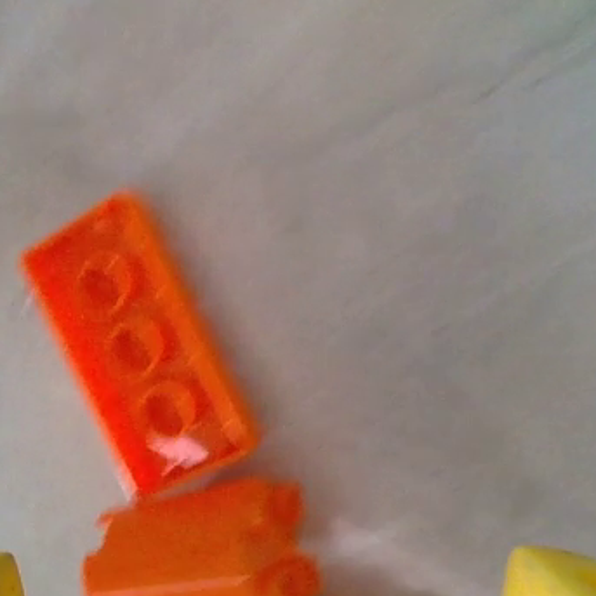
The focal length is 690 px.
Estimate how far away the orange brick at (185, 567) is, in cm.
14.6
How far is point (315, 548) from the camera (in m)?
0.159
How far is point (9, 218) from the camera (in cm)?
17.3
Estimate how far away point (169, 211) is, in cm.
16.0
